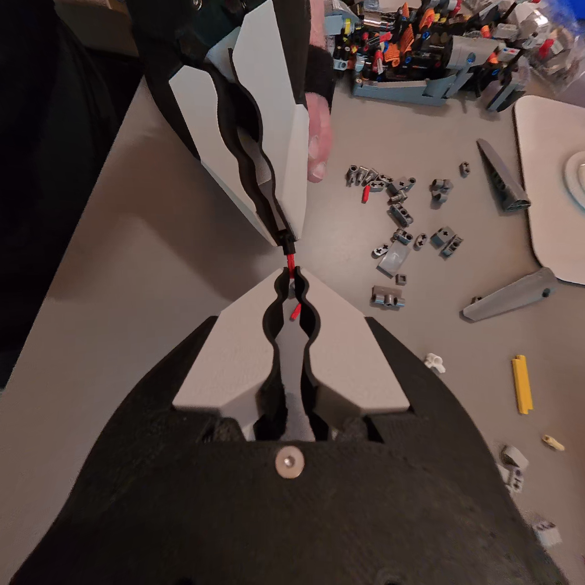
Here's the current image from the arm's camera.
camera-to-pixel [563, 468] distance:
17.9 centimeters
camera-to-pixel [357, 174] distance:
22.9 centimeters
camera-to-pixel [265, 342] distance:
8.3 centimeters
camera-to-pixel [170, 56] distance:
12.5 centimeters
